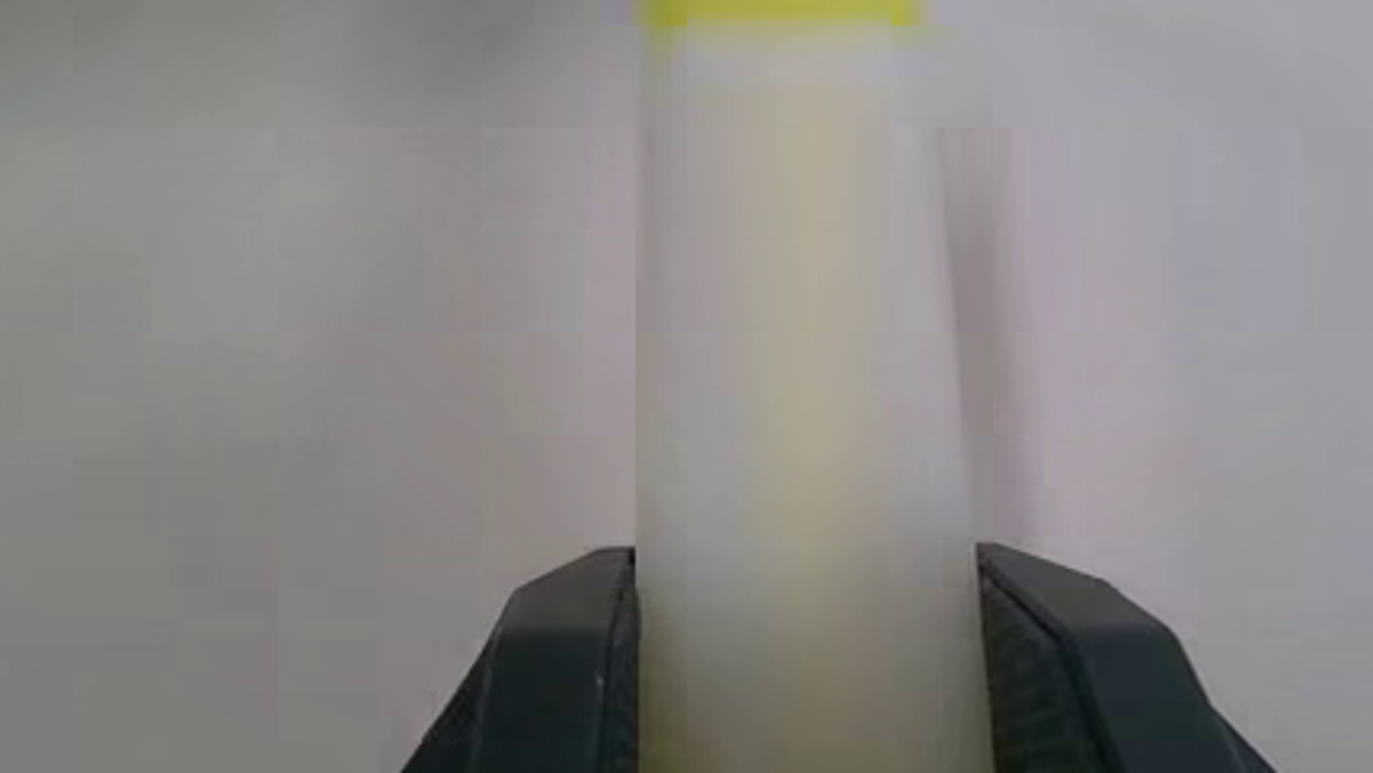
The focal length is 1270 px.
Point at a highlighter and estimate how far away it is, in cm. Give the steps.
Location: (803, 455)
Endpoints: (639, 356), (952, 350)
Size in the image = sqrt((952 - 639)^2 + (356 - 350)^2) = 313 px
Real size: about 2.3 cm
Distance = focal length * real size / size in the image = 1270 * 2.3 / 313 = 9.3 cm
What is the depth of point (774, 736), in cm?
8.1
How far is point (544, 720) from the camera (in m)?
0.068
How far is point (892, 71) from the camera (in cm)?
10.2
